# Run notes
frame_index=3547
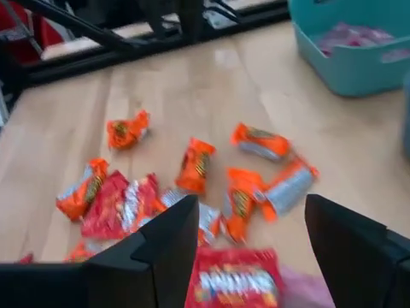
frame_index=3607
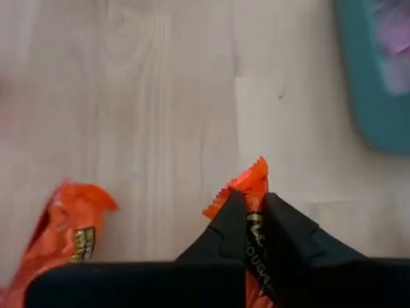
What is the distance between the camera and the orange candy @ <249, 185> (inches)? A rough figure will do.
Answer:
The orange candy @ <249, 185> sits about 4 inches away.
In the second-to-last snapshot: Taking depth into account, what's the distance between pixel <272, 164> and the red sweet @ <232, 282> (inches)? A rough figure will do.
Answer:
About 5 inches apart.
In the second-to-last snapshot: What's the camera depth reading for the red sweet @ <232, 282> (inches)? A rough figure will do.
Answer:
Maybe 9 inches.
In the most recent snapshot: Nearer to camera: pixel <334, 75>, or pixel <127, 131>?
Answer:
Going with pixel <127, 131>.
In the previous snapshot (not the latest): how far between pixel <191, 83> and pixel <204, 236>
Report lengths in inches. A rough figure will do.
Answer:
11 inches
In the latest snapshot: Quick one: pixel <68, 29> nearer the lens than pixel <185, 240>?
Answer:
no
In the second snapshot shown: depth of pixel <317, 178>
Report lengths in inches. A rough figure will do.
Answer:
Approximately 8 inches.
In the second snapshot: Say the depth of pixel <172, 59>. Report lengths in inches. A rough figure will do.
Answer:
Maybe 8 inches.
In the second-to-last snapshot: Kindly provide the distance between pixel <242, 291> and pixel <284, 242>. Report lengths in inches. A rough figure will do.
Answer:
They're about 2 inches apart.
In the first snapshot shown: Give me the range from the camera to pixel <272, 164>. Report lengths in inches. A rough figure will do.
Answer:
The depth is 12 inches.
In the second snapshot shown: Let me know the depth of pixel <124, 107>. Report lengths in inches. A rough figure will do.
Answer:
7 inches or so.
